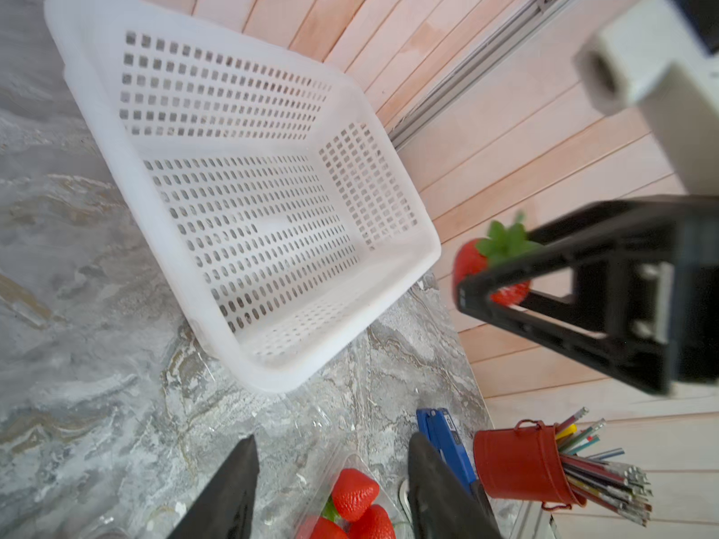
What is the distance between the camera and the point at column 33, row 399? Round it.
0.16 m

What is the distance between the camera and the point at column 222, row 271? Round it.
0.29 m

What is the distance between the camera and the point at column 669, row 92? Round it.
0.12 m

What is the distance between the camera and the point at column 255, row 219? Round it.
0.33 m

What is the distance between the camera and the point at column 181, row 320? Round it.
0.24 m

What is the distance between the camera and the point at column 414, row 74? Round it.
0.61 m

